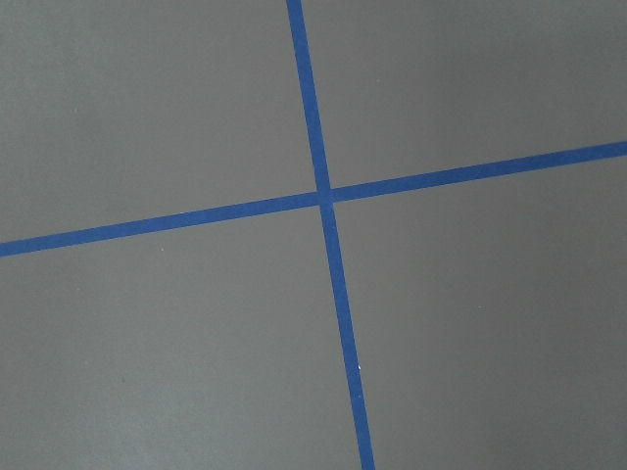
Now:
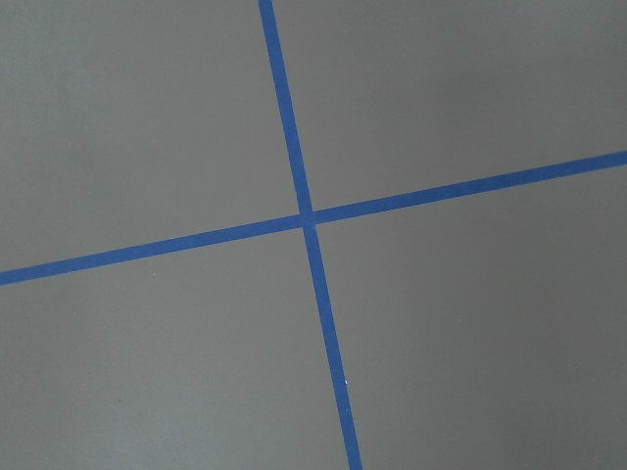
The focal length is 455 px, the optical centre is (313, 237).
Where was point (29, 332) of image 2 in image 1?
[30, 306]
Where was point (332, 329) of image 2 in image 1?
[346, 312]
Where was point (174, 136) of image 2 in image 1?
[187, 105]
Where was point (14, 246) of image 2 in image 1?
[15, 216]
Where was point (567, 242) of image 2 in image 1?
[595, 229]
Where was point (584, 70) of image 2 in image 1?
[622, 48]
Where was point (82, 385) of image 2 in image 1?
[85, 363]
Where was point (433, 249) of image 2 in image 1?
[455, 232]
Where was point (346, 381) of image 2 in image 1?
[359, 366]
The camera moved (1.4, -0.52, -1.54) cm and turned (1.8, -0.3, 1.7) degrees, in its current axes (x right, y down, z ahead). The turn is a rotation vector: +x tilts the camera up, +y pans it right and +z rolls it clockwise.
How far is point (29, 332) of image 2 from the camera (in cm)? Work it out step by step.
In image 1: (30, 306)
Lens distortion: small
With the camera's turn undone = (30, 306) rotated by (-1.8, 0.3, -1.7) degrees = (34, 329)
Parallax in x = 34 - 29 = 5 px, too small to triangulate
Depth by eye ~ 36.2 cm
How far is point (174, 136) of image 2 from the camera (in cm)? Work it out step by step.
In image 1: (187, 105)
Lens distortion: small
With the camera's turn undone = (187, 105) rotated by (-1.8, 0.3, -1.7) degrees = (187, 124)
Parallax in x = 187 - 174 = 13 px
Pixels from centre = 187 - 313 = -126 px
Depth = (focal length * move right - pixels from centre * move ahead) / parallax = (455 * 1.4 - (-126) * (-1.54)) / 13 = (637 - 194.04) / 13 = 442.96 / 13 = 34.1 cm
